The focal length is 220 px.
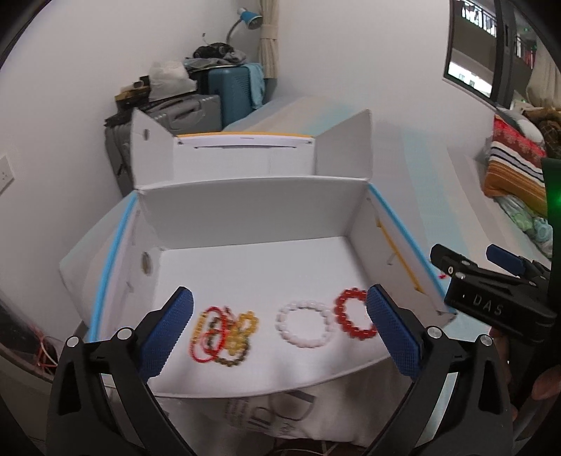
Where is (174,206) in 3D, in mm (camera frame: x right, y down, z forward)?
(-141, -33, 268)

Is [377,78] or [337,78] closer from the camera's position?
[377,78]

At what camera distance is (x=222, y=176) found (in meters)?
0.474

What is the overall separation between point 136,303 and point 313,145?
0.498 meters

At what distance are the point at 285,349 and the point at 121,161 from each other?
0.759 m

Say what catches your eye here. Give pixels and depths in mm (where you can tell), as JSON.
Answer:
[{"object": "red bead bracelet", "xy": [354, 314]}, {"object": "white bead bracelet", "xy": [305, 328]}, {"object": "white cardboard box", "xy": [252, 210], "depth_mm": 303}]

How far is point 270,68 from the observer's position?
93.5 cm

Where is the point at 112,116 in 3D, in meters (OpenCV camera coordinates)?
(-0.572, -0.391, 0.497)

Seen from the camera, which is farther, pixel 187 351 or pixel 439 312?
pixel 187 351

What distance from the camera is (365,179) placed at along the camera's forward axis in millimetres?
305

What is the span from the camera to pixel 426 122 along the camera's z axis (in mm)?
918

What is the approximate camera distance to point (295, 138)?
49.6 centimetres

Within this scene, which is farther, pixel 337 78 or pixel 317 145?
pixel 337 78

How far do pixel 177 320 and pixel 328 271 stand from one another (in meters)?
0.266

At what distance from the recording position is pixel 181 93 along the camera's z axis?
2.089 ft

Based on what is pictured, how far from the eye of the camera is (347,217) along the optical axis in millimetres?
351

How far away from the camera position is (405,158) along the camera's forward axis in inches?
29.12

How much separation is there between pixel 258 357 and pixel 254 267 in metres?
0.135
